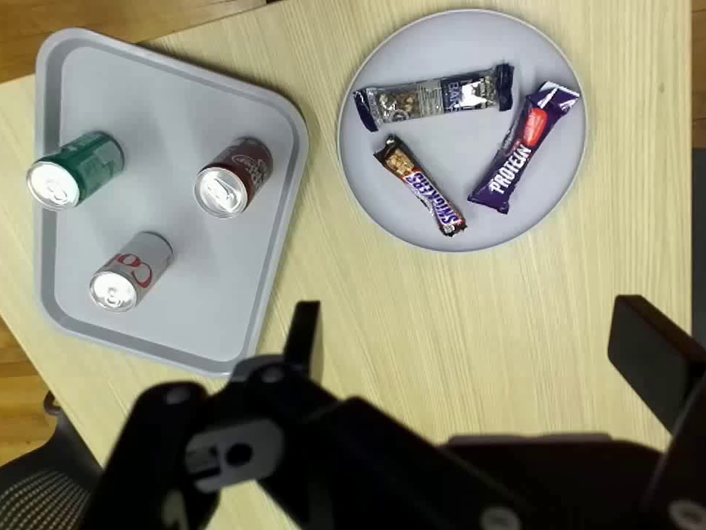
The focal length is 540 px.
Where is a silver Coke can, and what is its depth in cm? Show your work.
Position in the image: (141, 265)
Endpoints: (99, 305), (164, 239)
Size in pixels = sqrt((164 - 99)^2 + (305 - 239)^2) = 93 px
Actual size: about 10.6 cm
Distance from the camera = focal length * actual size / size in pixels = 540 * 10.6 / 93 = 61.5 cm
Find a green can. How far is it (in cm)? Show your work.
Position in the image: (93, 162)
Endpoints: (33, 196), (120, 146)
Size in pixels = sqrt((120 - 33)^2 + (196 - 146)^2) = 100 px
Actual size: about 11.1 cm
Distance from the camera = focal length * actual size / size in pixels = 540 * 11.1 / 100 = 59.9 cm
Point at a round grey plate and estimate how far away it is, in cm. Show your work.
Position in the image: (456, 140)
Endpoints: (350, 186), (574, 74)
Size in pixels = sqrt((574 - 350)^2 + (186 - 74)^2) = 250 px
Actual size: about 26.1 cm
Distance from the camera = focal length * actual size / size in pixels = 540 * 26.1 / 250 = 56.4 cm
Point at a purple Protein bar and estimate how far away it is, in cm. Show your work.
Position in the image: (515, 154)
Endpoints: (485, 205), (560, 85)
Size in pixels = sqrt((560 - 485)^2 + (205 - 85)^2) = 142 px
Actual size: about 14.3 cm
Distance from the camera = focal length * actual size / size in pixels = 540 * 14.3 / 142 = 54.4 cm
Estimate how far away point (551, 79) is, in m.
0.549
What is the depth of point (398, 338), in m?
0.724
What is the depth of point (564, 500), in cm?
8.0
